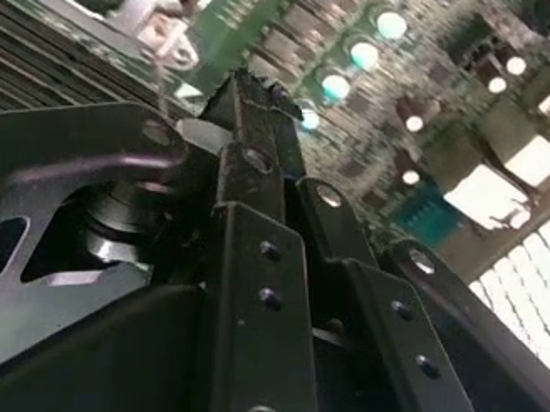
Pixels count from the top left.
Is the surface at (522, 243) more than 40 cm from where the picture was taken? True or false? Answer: false
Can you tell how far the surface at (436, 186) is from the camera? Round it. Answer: 25 cm
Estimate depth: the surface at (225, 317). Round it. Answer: 8 cm
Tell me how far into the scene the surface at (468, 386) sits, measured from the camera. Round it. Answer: 11 cm
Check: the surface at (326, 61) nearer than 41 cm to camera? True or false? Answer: true
